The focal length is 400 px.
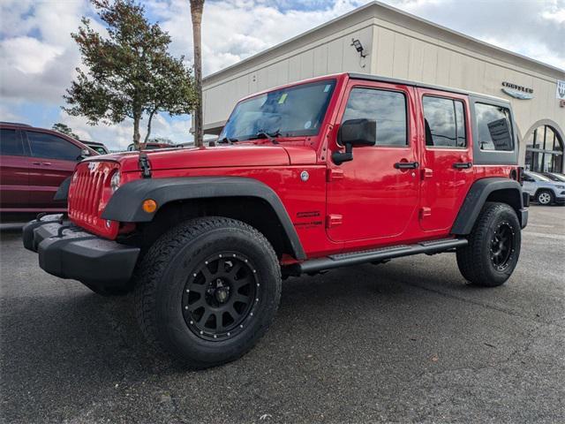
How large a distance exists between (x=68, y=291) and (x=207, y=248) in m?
2.30

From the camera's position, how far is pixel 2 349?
104 inches

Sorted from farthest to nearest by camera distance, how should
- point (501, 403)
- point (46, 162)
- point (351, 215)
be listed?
point (46, 162) → point (351, 215) → point (501, 403)

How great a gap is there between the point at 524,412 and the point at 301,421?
1.17 metres

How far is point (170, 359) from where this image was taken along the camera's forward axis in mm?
2449

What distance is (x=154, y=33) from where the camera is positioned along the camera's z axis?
1248cm

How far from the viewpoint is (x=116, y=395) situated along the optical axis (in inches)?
84.2

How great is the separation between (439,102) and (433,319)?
2.04m

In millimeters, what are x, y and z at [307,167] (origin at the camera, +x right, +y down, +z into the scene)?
(179, -317, 2836)

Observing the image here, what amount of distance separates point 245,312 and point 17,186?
5.66 m

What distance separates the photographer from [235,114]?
4059mm

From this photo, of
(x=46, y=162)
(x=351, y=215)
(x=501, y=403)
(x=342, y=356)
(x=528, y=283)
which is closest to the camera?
(x=501, y=403)

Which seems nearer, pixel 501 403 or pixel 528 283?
pixel 501 403

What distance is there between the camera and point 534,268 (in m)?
5.15

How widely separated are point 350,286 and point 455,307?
1.06m

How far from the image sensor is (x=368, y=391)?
2215 millimetres

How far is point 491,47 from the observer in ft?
64.0

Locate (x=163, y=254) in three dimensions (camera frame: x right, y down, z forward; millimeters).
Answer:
(-677, 244, 2271)

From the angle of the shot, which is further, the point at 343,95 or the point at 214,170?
the point at 343,95

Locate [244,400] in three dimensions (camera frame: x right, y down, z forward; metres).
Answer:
(-0.20, 1.00, 2.12)

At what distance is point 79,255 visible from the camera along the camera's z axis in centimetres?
222

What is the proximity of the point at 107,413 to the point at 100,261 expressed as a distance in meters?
0.77

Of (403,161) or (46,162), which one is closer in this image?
(403,161)
